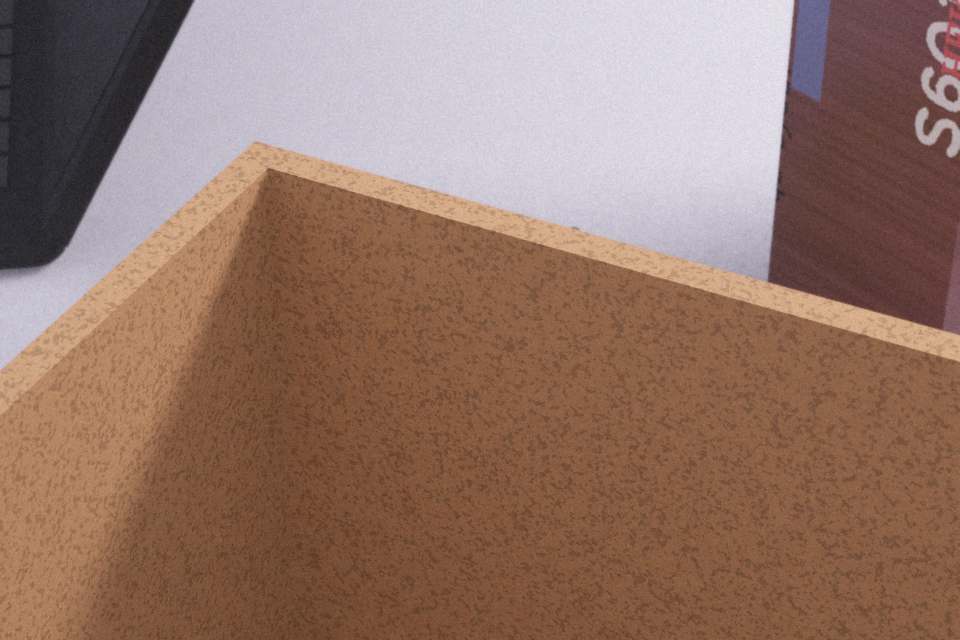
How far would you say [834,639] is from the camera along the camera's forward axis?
0.363m

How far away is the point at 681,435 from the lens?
0.355 metres

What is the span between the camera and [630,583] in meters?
0.377

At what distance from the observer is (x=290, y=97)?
71.7cm

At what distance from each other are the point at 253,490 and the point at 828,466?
10.1cm

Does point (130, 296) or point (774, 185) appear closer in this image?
point (130, 296)

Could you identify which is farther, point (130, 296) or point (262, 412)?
point (262, 412)

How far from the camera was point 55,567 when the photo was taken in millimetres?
338

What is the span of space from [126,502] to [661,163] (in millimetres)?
359

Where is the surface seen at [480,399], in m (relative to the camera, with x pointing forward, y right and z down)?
(0.370, 0.000, 0.013)

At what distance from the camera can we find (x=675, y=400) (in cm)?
35.2

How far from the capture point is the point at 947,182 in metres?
0.515

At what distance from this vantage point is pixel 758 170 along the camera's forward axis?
2.243ft

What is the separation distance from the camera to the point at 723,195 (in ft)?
2.206

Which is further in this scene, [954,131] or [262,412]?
[954,131]

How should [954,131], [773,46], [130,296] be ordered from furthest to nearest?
[773,46] → [954,131] → [130,296]

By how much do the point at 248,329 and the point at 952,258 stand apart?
0.208m

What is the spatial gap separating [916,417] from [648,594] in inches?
2.50

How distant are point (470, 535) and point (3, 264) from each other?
28.5 cm

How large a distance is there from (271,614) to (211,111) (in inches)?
12.73

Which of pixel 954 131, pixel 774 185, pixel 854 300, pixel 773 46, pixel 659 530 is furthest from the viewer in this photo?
pixel 773 46

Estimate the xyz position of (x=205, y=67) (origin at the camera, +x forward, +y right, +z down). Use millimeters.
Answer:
(731, -86, -79)

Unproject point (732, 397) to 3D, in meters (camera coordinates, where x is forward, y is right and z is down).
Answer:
(0.346, 0.037, 0.012)
